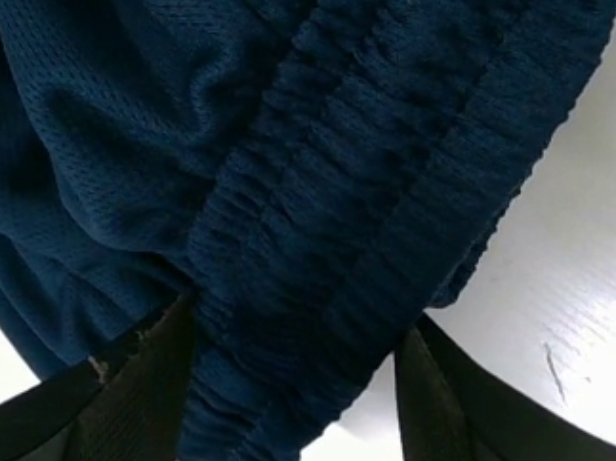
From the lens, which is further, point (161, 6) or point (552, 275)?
point (552, 275)

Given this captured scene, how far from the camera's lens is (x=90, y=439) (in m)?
0.085

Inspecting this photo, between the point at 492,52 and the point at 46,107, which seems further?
the point at 46,107

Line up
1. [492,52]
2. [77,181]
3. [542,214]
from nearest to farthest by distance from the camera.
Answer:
1. [492,52]
2. [77,181]
3. [542,214]

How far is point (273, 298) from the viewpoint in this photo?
0.134 m

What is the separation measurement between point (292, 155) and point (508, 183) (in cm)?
3.7

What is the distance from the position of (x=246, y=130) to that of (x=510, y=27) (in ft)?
0.161

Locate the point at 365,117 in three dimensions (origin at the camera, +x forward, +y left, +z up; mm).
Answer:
(124, -10, 19)

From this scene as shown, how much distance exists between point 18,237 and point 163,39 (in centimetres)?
5.6

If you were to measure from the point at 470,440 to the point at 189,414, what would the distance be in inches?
3.05

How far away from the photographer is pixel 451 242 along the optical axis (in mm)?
126

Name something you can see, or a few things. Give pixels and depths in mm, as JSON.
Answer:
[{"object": "gathered waistband", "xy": [361, 206], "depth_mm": 128}]

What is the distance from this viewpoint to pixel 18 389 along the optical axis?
278 mm

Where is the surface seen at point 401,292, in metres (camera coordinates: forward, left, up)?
(0.129, -0.016, -0.011)

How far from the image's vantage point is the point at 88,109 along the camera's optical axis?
0.140 m

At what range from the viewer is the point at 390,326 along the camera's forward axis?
0.430 ft

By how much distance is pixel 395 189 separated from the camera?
0.419ft

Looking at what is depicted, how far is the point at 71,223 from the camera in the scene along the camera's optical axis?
158mm
